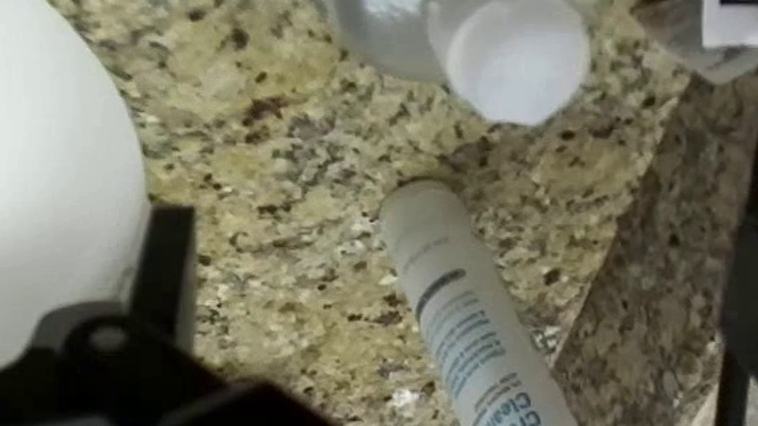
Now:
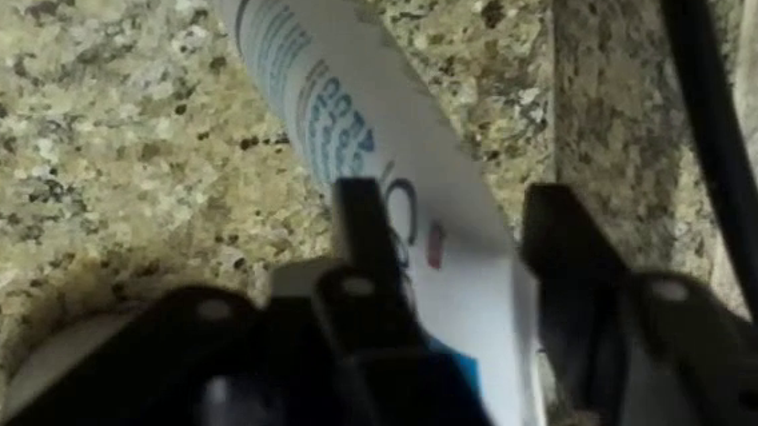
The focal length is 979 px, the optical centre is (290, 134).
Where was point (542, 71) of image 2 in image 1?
[567, 318]
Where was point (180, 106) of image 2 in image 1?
[322, 285]
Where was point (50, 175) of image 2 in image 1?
[215, 307]
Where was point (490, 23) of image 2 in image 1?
[547, 282]
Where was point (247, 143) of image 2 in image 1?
[353, 317]
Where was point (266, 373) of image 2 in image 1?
on the gripper
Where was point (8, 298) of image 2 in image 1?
hidden
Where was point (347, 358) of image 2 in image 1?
on the gripper
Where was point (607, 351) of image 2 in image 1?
on the gripper
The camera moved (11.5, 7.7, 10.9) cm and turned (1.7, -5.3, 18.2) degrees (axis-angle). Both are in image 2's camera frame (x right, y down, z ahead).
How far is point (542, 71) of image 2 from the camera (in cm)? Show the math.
Same point in image 1: (567, 318)
Lens distortion: small
Corrected for the turn = (567, 318) rotated by (-1.7, 5.3, -18.2) degrees = (719, 240)
Parallax in x = 719 − 542 = 177 px
Pixels from centre = 719 − 290 = 429 px
Depth = (focal length × move right − pixels from centre × move ahead) / parallax = (979 × 11.5 − 429 × 10.9) / 177 = (11258.5 − 4676.1) / 177 = 6582.4 / 177 = 37.2 cm
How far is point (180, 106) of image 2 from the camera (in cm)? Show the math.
Same point in image 1: (322, 285)
Lens distortion: small
Corrected for the turn = (322, 285) rotated by (-1.7, 5.3, -18.2) degrees = (463, 284)
Parallax in x = 463 − 180 = 283 px
Pixels from centre = 463 − 290 = 173 px
Depth = (focal length × move right − pixels from centre × move ahead) / parallax = (979 × 11.5 − 173 × 10.9) / 283 = (11258.5 − 1885.7) / 283 = 9372.8 / 283 = 33.1 cm
